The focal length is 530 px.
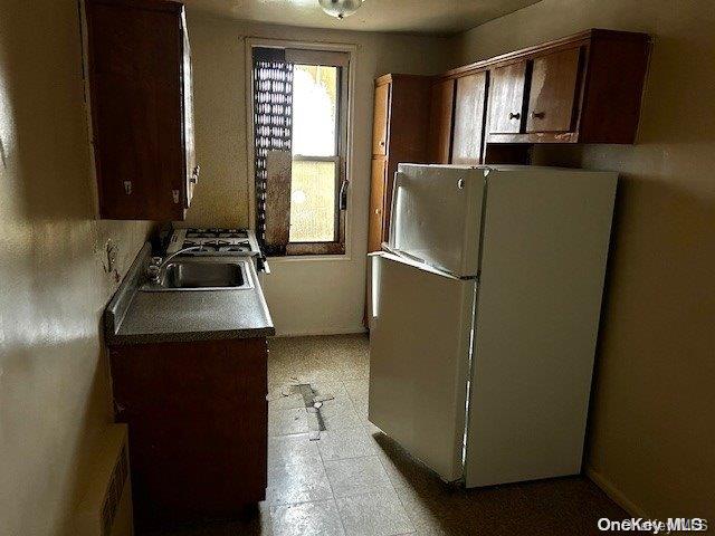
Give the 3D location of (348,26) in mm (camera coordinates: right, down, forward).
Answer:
(-67, -1697, 3744)

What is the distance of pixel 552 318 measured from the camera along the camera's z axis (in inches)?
93.0

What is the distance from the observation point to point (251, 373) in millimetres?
2025

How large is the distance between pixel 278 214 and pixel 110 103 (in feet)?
7.52

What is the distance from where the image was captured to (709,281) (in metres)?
1.91

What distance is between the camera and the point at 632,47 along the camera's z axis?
83.3 inches

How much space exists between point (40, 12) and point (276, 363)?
2805 mm

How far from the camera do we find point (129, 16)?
177 cm

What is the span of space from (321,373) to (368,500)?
137cm

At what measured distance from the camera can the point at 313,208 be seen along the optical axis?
424 cm

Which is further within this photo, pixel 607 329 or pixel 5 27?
pixel 607 329

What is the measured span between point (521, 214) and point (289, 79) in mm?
2330

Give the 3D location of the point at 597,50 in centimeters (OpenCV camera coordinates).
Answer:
(95, -86, 211)

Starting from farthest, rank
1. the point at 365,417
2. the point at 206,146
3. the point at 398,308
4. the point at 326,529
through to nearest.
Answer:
the point at 206,146, the point at 365,417, the point at 398,308, the point at 326,529

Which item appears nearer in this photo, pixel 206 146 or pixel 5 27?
pixel 5 27

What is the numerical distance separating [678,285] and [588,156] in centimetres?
79

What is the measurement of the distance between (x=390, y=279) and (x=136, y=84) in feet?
4.54

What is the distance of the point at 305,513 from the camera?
87.9 inches

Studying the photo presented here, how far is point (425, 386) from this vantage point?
2.46m

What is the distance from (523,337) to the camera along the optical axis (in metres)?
2.34

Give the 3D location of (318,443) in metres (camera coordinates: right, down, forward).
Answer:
(-0.20, 0.91, 2.75)

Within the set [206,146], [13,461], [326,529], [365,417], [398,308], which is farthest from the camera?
[206,146]

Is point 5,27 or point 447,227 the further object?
point 447,227
